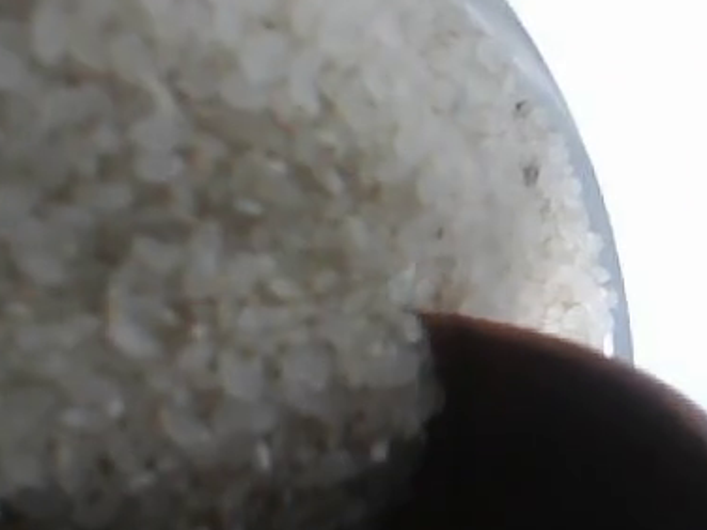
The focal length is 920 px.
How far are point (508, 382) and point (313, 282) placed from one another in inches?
1.16

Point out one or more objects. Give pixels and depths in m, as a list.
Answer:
- rice (93, 187): 0.081 m
- wooden cup (581, 510): 0.111 m

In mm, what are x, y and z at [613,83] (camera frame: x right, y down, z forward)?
(61, -42, 217)

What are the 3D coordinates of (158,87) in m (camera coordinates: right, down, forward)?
(-0.018, -0.016, 0.084)

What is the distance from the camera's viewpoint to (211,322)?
0.298 ft

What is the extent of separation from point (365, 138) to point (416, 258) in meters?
0.019

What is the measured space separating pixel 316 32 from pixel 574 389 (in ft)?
0.166

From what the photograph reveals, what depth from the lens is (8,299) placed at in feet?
0.255

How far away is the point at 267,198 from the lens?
0.095 m

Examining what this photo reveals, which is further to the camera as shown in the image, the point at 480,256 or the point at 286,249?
the point at 480,256

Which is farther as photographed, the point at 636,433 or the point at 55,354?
the point at 636,433

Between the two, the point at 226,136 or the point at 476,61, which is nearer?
the point at 226,136

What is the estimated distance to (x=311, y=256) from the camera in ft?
0.330

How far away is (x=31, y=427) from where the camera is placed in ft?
0.261

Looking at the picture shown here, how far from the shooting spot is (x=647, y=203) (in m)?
0.238

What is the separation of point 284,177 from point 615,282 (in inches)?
3.55

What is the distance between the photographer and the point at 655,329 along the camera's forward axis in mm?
252

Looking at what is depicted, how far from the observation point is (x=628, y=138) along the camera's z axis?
0.741 feet
